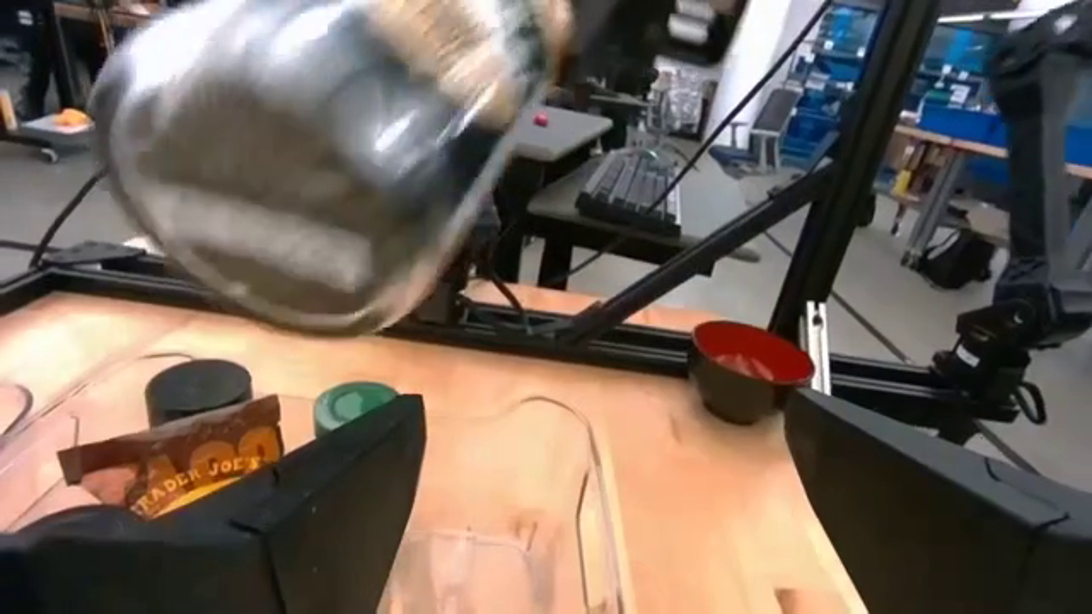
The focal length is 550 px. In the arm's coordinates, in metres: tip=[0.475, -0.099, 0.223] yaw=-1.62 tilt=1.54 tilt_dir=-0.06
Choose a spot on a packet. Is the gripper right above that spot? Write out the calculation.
Packet: pixel (149, 469)
Spot straight below the gripper: below the image
Offset right in the image ~ -0.158 m
Offset up in the image ~ 0.089 m
Image right, in the arm's axes = (cos(yaw), sin(yaw)) = (cos(-1.62), sin(-1.62)) = (-0.049, -0.999)
Image up, in the arm's axes = (-sin(yaw), cos(yaw)) = (0.999, -0.049)
Move = offset right * image right + offset up * image up = -0.158 * (-0.049, -0.999) + 0.089 * (0.999, -0.049) = (0.097, 0.153) m
Target = tip + move = (0.475, -0.099) + (0.097, 0.153) = (0.572, 0.054) m
Length of the move = sqrt(0.097**2 + 0.153**2) = 0.181 m
Lined up (within 0.02 m)? 0.181 >= 0.02, so no
